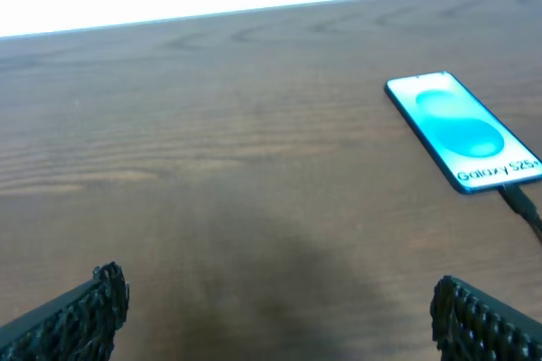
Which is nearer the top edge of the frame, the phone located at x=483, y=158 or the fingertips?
the phone located at x=483, y=158
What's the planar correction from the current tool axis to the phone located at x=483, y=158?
6.5 in to the right / 1.1 in down
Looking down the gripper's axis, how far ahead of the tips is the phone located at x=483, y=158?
6.8 in
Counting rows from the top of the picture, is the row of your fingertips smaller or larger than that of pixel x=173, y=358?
smaller
